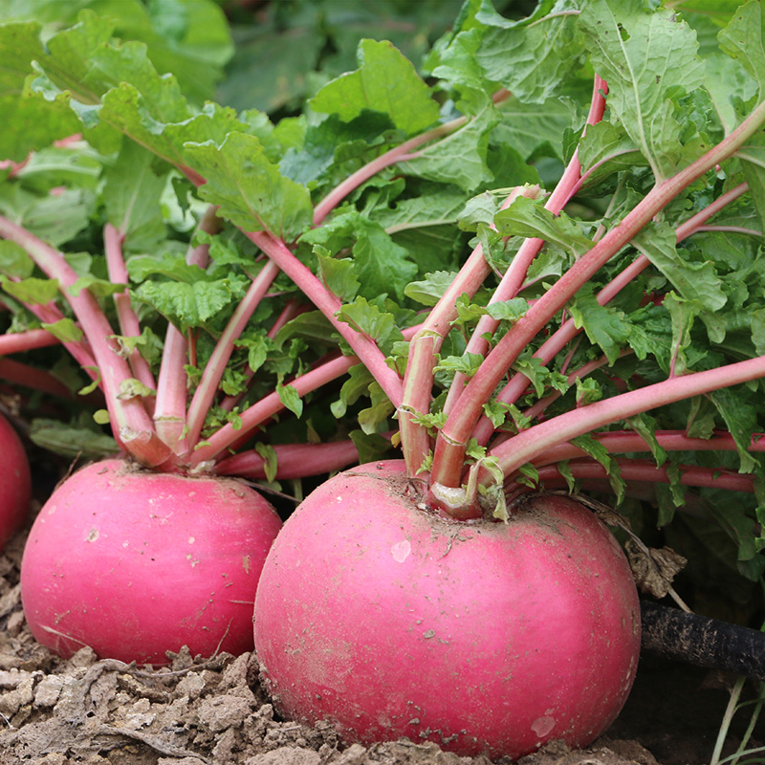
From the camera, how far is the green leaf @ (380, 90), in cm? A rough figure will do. 48 cm or so.
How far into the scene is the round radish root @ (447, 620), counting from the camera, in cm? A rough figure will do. That's 37 cm.
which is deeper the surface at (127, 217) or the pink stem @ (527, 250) That's the surface at (127, 217).
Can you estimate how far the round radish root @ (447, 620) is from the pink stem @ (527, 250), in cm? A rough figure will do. It's about 13 cm.
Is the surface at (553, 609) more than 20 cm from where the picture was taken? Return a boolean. true
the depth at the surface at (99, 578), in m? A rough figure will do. 0.43 m.
